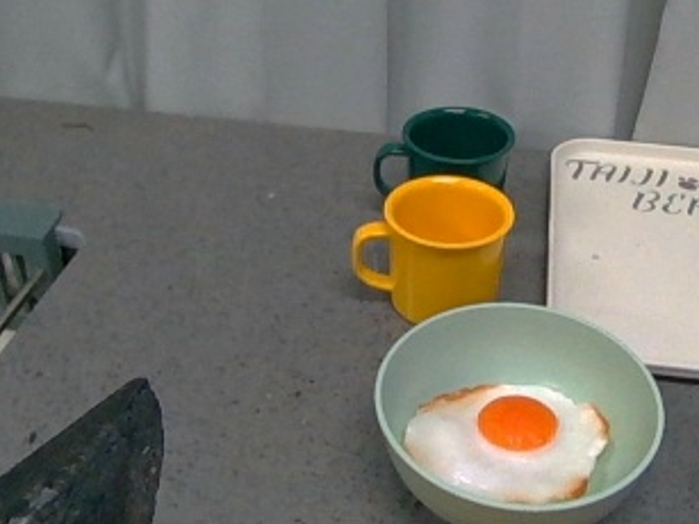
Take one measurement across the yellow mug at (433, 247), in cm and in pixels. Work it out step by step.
Physical span ≈ 8.7 cm
Opposite edges: (357, 231), (501, 263)
Apparent span = sqrt((501 - 357)^2 + (263 - 231)^2) = 148 px
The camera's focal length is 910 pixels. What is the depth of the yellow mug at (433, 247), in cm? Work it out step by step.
Distance from the camera = focal length * physical span / apparent span = 910 * 8.7 / 148 = 53.5 cm
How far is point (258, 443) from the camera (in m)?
0.469
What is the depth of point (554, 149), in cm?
76.1
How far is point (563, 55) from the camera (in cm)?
70.9
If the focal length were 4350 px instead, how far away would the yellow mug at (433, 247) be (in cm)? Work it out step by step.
Distance from the camera = focal length * physical span / apparent span = 4350 * 8.7 / 148 = 255.7 cm
